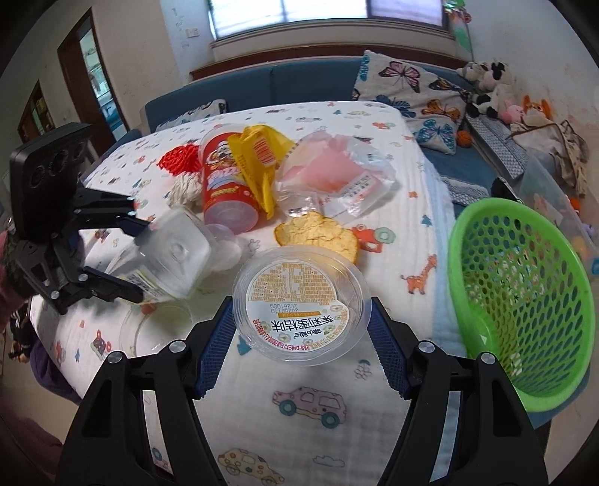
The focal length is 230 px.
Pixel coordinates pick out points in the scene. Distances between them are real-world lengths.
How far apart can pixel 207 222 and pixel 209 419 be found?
180mm

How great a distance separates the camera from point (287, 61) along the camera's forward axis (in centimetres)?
106.3

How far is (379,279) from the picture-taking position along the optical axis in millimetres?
189

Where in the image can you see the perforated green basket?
(524,299)

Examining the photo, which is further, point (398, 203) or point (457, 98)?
point (457, 98)

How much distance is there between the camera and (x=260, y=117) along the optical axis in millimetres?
482

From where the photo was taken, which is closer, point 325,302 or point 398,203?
point 325,302

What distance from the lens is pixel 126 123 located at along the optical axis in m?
1.461

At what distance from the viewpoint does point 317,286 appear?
116 mm

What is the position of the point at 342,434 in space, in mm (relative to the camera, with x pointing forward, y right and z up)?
(115, 28, -133)

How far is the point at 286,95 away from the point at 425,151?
2.615 feet

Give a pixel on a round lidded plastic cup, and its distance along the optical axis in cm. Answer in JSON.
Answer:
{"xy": [299, 306], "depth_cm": 11.1}

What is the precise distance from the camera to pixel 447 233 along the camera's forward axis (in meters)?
0.208

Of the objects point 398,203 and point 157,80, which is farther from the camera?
point 157,80

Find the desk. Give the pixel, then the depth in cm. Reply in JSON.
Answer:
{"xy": [299, 429], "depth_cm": 12.1}

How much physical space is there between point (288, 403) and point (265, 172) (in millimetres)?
207

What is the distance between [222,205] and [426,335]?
0.208m

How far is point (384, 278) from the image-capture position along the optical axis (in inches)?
7.42

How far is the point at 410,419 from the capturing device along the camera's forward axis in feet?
0.144

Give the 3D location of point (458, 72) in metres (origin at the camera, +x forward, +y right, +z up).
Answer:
(0.791, 0.871, 0.942)
